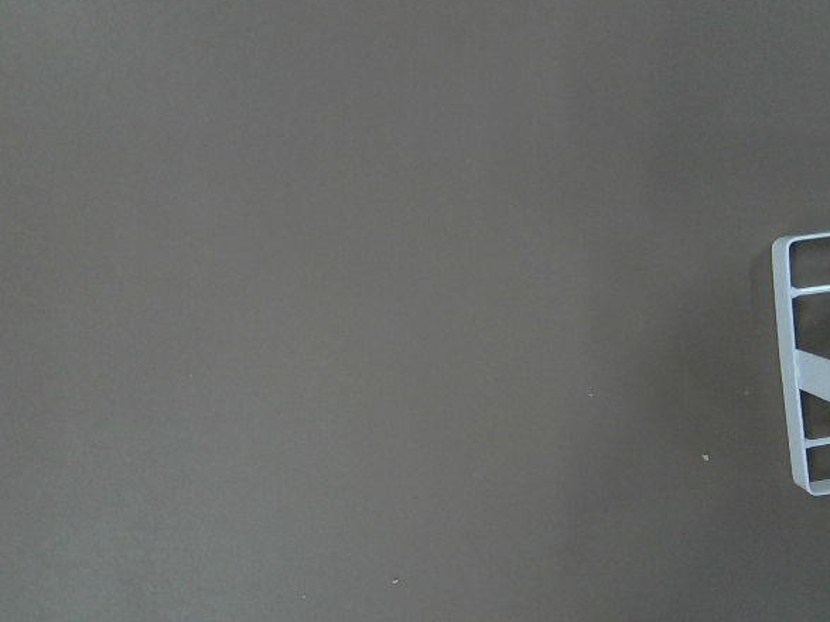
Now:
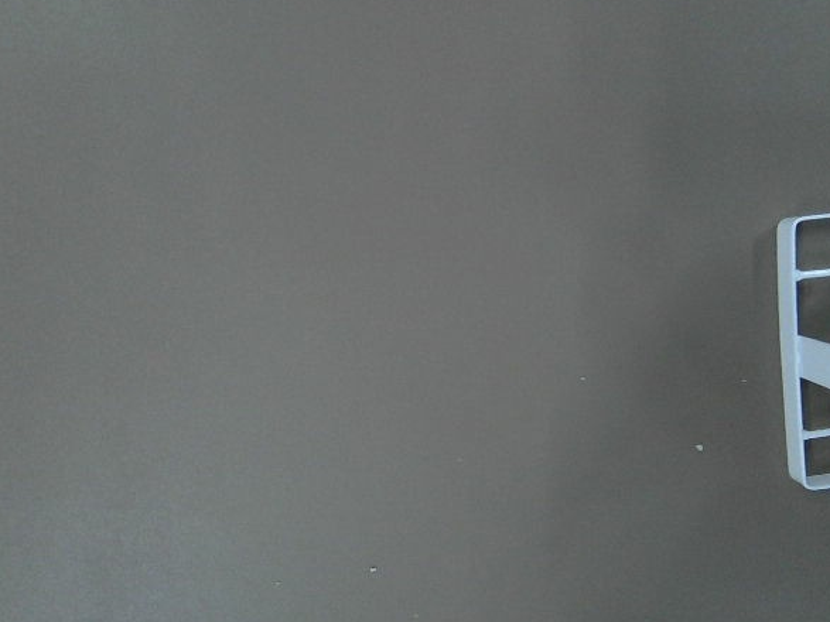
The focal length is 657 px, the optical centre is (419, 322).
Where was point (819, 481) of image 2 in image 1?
[822, 487]
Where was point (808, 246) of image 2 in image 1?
[802, 265]
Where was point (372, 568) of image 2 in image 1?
[394, 581]
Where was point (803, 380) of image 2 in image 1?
[803, 392]
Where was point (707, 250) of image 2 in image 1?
[708, 269]
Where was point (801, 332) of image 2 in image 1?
[798, 347]
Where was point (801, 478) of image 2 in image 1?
[804, 484]
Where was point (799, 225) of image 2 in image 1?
[793, 245]
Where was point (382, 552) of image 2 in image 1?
[403, 564]
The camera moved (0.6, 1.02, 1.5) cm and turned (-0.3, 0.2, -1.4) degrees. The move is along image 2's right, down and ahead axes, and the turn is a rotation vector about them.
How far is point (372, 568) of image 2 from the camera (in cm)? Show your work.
Match in image 1: (394, 581)
Lens distortion: small
Without the rotation = (394, 581) rotated by (0.3, -0.2, 1.4) degrees = (385, 576)
Shift in x = 385 - 372 = 13 px
Pixels from centre = 385 - 419 = -34 px
Depth = (focal length · move right - pixels from centre · move ahead) / shift = (657 · 0.6 - (-34) · 1.5) / 13 = (394.2 - (-51)) / 13 = 445.2 / 13 = 34.2 cm
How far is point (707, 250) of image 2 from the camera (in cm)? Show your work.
Match in image 1: (708, 269)
Lens distortion: small
Without the rotation = (708, 269) rotated by (0.3, -0.2, 1.4) degrees = (707, 273)
Shift in y = 273 - 250 = 23 px
Pixels from centre = 273 - 322 = -49 px
Depth = (focal length · move down - pixels from centre · move ahead) / shift = (657 · 1.02 - (-49) · 1.5) / 23 = (670.14 - (-73.5)) / 23 = 743.64 / 23 = 32.3 cm
